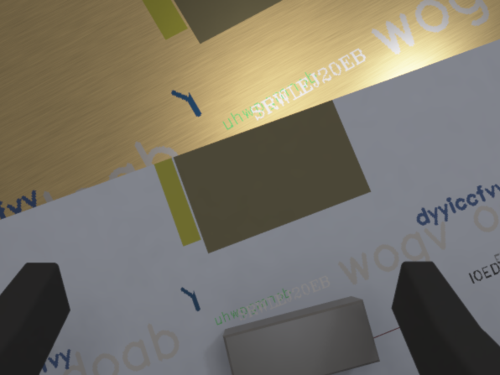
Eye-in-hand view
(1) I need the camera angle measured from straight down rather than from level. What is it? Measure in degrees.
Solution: 10°
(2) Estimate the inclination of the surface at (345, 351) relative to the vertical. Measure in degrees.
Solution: 90°
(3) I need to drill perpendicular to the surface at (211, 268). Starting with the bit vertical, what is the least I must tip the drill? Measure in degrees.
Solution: 0°
